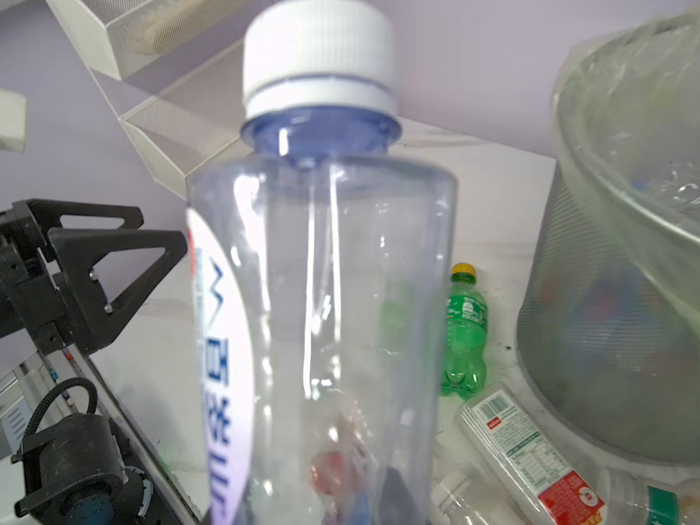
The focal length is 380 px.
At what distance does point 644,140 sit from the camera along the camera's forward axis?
0.375 meters

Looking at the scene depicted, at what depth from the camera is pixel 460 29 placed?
66.2cm

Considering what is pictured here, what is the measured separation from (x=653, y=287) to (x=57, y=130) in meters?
0.629

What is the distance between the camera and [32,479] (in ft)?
1.003

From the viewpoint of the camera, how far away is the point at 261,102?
0.064 m

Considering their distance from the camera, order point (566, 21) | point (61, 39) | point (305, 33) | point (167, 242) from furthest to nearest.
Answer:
1. point (566, 21)
2. point (61, 39)
3. point (167, 242)
4. point (305, 33)

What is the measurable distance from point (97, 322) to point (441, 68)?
70.5 cm

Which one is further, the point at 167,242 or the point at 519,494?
the point at 519,494

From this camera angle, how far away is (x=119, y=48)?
1.227ft

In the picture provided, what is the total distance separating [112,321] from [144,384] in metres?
0.355

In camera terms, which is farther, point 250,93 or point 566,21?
point 566,21

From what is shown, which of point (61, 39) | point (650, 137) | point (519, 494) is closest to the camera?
point (519, 494)

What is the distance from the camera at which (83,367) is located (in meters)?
0.536

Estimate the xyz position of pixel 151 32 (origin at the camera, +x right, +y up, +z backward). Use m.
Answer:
(-0.216, 0.234, -0.399)

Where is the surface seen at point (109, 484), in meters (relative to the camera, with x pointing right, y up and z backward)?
(-0.219, -0.189, -0.320)

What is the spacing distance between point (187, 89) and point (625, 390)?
2.045 feet

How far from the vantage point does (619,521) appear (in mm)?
351

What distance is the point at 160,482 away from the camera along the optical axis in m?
0.422

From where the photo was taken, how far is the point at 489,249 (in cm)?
57.6

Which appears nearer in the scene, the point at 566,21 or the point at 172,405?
the point at 172,405

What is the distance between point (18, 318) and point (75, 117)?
38.2 centimetres

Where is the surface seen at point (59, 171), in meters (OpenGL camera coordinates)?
(-0.398, 0.117, -0.484)

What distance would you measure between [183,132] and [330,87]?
1.973ft
